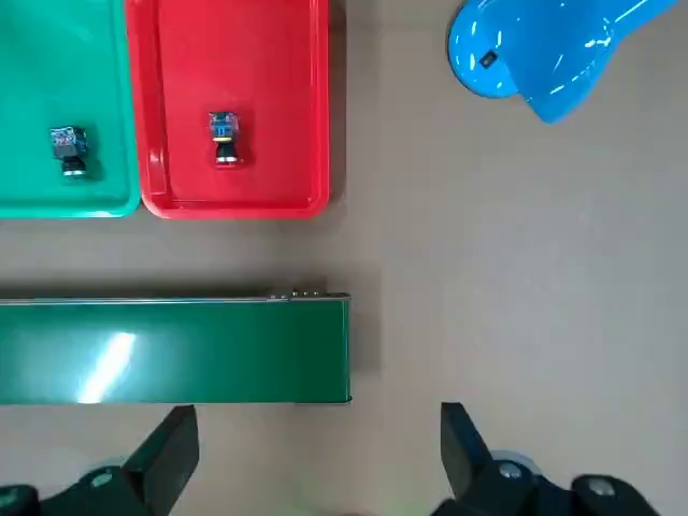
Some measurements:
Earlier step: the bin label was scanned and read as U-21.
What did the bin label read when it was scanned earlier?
The bin label read U-21.
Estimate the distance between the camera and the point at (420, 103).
22.9 inches
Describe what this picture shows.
Looking down on a plain greyish-beige surface, you can see two trays side by side with a small item in each, a long green box-like object below them, a shiny blue object in the top right corner and black gripper fingers along the bottom edge.
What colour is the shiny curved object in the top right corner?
The shiny curved object is blue.
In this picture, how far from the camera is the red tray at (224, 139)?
21.9 inches
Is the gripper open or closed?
It is open.
